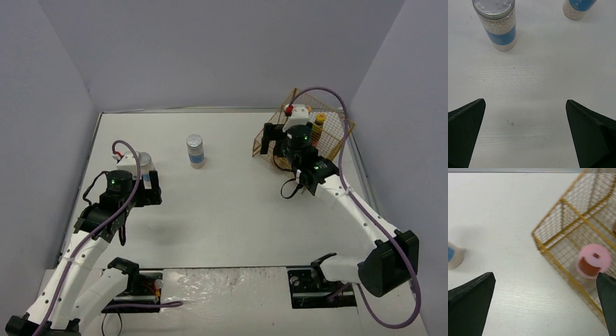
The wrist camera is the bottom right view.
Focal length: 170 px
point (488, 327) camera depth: 37.7 cm
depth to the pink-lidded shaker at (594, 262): 24.0 cm
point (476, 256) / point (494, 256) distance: 4.8 cm
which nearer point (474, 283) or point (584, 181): point (474, 283)
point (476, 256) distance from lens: 44.1 cm
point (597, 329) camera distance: 33.8 cm
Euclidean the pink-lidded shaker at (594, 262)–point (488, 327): 27.0 cm
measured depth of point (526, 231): 44.2 cm
